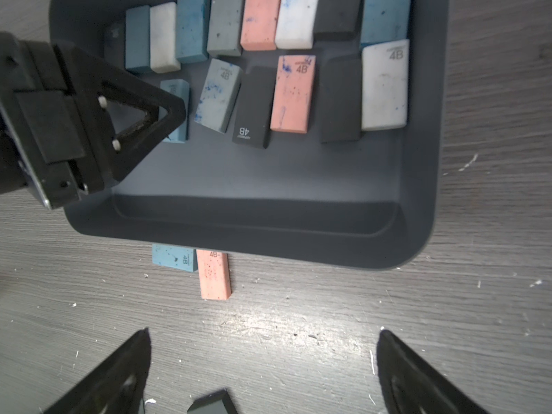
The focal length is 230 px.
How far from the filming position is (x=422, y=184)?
125 mm

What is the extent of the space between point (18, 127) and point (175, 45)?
13.0 cm

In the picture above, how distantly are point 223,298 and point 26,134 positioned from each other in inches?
5.87

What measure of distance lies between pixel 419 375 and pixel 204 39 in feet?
0.708

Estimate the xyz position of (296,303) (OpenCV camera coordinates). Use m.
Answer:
(0.015, 0.069, 0.179)

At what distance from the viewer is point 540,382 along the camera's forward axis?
0.139 metres

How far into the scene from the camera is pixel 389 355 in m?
0.082

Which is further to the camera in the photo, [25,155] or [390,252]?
[390,252]

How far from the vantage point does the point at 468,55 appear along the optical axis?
0.449ft

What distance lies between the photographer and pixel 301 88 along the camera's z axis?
0.503 ft

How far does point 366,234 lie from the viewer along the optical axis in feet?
0.522

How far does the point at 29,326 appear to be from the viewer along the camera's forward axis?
28.9cm

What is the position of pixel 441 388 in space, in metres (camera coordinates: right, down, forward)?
(0.044, 0.045, 0.063)

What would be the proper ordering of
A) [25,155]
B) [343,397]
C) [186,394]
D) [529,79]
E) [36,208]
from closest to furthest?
[25,155] → [529,79] → [343,397] → [186,394] → [36,208]

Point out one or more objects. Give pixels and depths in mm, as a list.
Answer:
- loose blue eraser [173,257]: 198 mm
- table [306,315]: 177 mm
- loose pink eraser [215,276]: 188 mm

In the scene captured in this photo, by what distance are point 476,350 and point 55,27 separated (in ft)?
1.215

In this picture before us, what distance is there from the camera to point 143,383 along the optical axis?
0.088 metres

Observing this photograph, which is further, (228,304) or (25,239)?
(25,239)
